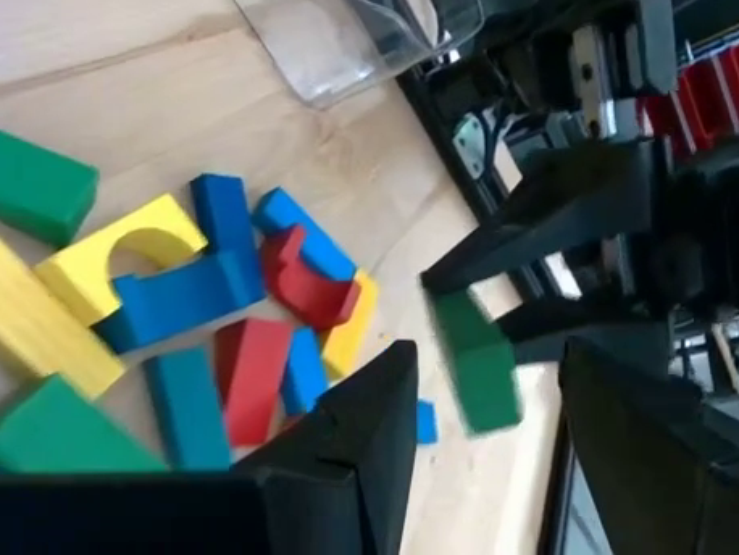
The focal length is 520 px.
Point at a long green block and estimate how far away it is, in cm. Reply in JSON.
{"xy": [476, 346], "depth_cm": 13.2}
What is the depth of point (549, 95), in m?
0.21
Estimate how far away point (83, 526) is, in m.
0.04
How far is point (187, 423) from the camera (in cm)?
23.2
